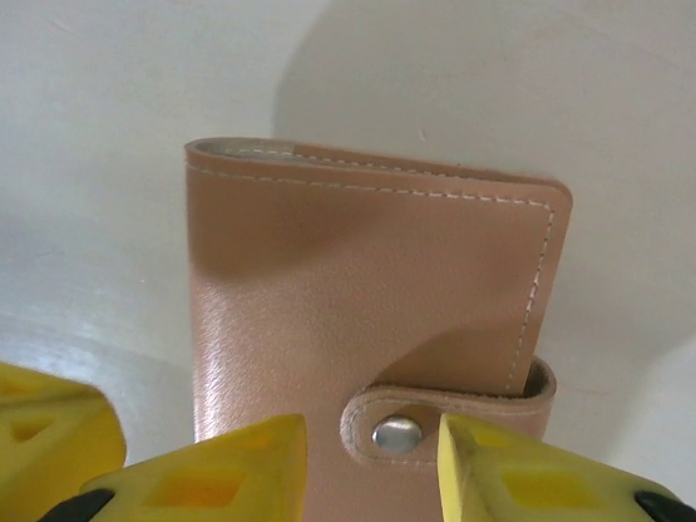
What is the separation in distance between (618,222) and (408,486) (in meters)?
0.073

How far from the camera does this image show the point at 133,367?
13.6 centimetres

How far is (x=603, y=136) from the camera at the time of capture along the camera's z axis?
95 millimetres

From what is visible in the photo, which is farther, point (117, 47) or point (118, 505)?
point (117, 47)

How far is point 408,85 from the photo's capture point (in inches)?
3.84

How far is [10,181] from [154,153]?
39 mm

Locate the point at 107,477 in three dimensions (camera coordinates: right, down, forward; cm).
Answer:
(-3.3, 3.0, 6.8)

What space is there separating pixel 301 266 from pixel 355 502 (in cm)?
5.8

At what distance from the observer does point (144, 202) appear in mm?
117

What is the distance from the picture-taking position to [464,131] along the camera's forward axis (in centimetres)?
9.9

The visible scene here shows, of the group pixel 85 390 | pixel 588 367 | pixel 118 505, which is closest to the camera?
pixel 118 505

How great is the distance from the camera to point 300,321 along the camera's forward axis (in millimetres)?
98

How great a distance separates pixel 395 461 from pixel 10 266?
11.0 cm

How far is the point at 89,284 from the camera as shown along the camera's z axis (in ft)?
0.421

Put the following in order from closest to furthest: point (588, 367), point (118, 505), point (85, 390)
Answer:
point (118, 505) < point (85, 390) < point (588, 367)

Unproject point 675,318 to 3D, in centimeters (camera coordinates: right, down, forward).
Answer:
(7.3, 1.3, 10.6)

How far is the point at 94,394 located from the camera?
0.286ft

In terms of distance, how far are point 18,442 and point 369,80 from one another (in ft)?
0.279

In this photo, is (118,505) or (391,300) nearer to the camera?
(118,505)

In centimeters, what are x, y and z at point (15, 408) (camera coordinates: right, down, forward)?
(-5.2, 2.3, 7.9)

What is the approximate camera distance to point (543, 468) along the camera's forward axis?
0.227 feet

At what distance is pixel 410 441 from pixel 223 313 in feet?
0.151

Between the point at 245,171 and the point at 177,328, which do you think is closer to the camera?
the point at 245,171
